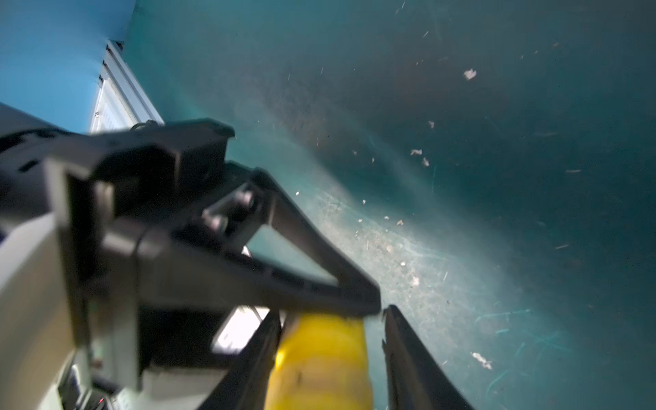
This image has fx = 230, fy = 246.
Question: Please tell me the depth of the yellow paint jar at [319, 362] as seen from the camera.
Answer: 7.3 cm.

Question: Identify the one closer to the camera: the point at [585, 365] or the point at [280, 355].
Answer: The point at [280, 355].

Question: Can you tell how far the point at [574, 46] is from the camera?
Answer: 13.4 cm.

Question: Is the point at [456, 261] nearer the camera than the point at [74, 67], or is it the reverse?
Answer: The point at [456, 261].

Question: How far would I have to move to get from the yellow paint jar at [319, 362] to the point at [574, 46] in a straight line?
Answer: 20.6 cm.

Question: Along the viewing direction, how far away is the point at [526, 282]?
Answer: 15.0 cm.

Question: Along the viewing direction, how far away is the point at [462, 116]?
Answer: 16.3 cm.

